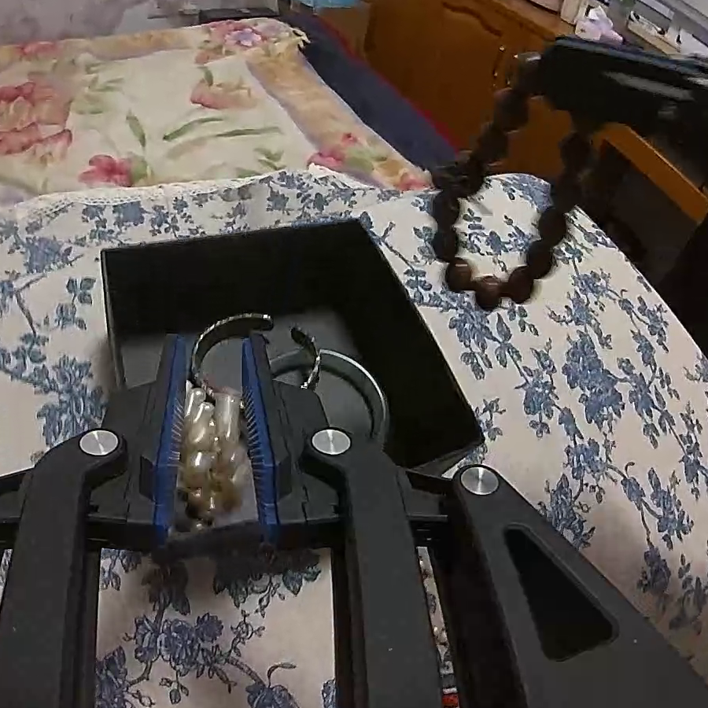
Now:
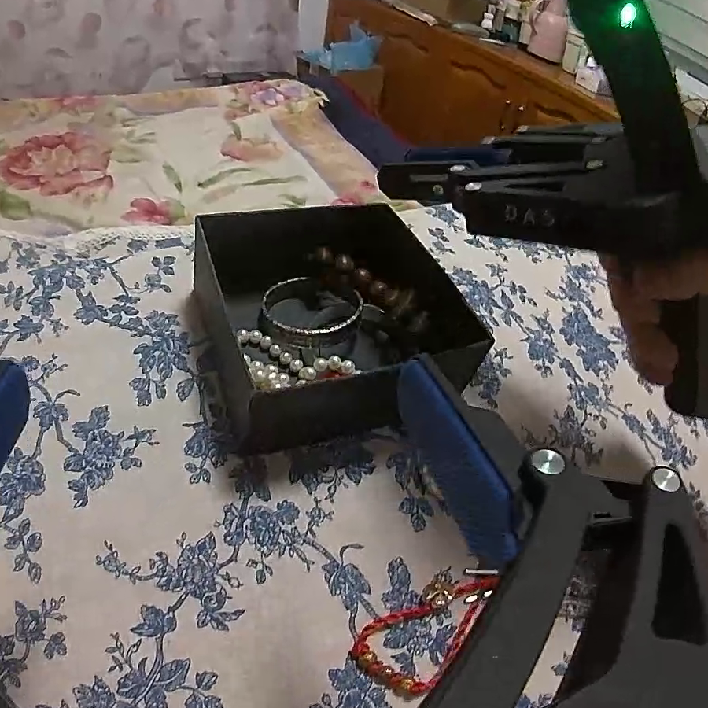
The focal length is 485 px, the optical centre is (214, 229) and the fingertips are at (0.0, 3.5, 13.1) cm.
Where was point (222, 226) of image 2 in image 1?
[128, 262]
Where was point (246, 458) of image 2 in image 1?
[163, 563]
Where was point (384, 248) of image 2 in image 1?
[355, 269]
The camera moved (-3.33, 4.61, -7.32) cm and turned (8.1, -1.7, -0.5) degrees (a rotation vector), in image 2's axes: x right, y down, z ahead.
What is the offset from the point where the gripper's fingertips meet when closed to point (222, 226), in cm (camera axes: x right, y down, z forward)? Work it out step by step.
Same point in image 1: (128, 262)
Lens distortion: small
Without the rotation = (128, 262) rotated by (-8.1, 1.7, 0.5) degrees = (141, 331)
Disparity in y = 331 - 226 = 105 px
Pixels from centre = 331 - 229 = 102 px
Depth = (focal length * move down - pixels from centre * move ahead) / disparity = (485 * 4.61 - 102 * (-7.32)) / 105 = (2235.85 - (-746.64)) / 105 = 2982.49 / 105 = 28.4 cm
Right of the camera = (x - centre x) * depth / focal length = (222 - 214) * 28.4 / 485 = 0.5 cm
Down from the camera = (y - centre y) * depth / focal length = (226 - 229) * 28.4 / 485 = -0.2 cm
From the fingertips = (right, down, depth) - fingertips = (0.5, -0.2, 28.4) - (0.0, 3.5, 13.1) = (0.5, -3.7, 15.3) cm
Is that point where the fingertips would close? no
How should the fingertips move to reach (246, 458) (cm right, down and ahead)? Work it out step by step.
Same point in image 1: (163, 563)
Lens distortion: too large to triangulate
Depth by eye ≈ 21.7 cm
Right of the camera ≈ 1.6 cm
Down from the camera ≈ 11.1 cm
From the fingertips = (right, down, depth) - fingertips = (1.6, 11.1, 21.7) - (0.0, 3.5, 13.1) = (1.6, 7.6, 8.6) cm
Is that point where the fingertips would close? no
